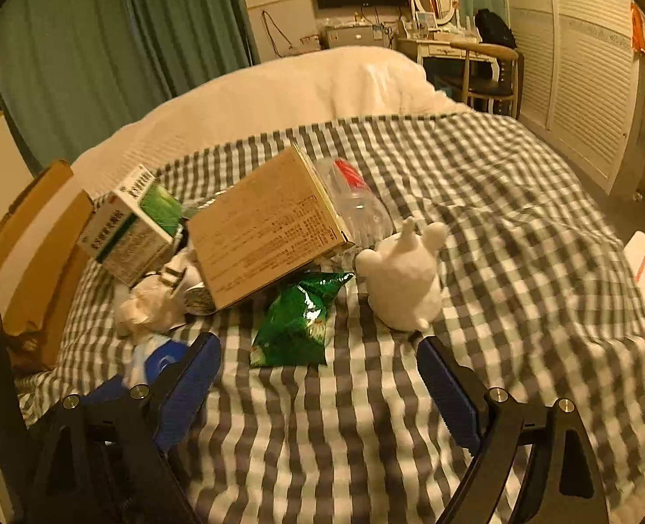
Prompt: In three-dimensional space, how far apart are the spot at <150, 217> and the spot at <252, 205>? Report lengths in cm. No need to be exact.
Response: 12 centimetres

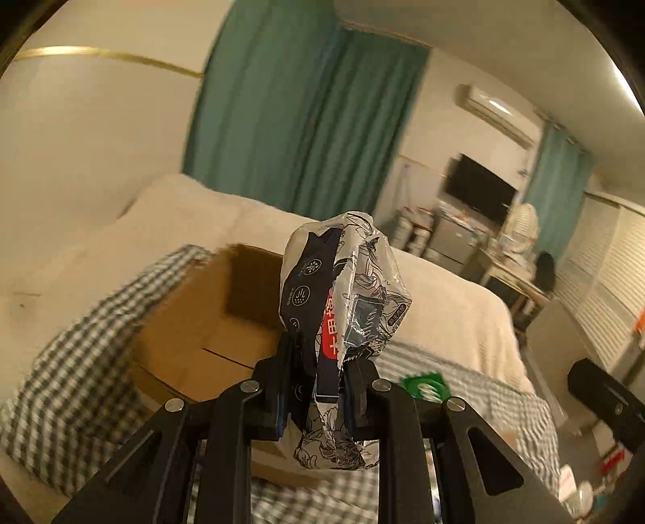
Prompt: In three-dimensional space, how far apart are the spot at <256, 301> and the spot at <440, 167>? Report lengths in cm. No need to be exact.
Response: 227 centimetres

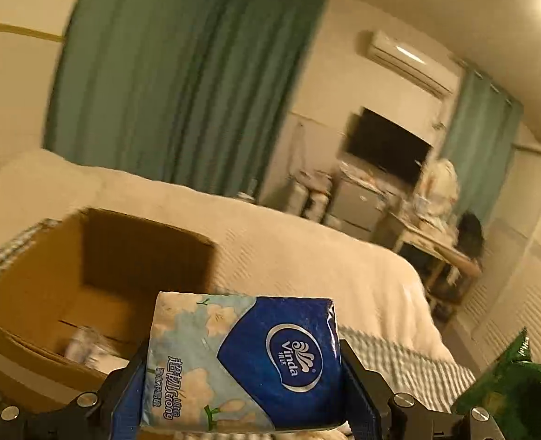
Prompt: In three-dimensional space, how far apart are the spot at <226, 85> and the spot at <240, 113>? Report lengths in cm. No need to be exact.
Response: 29 centimetres

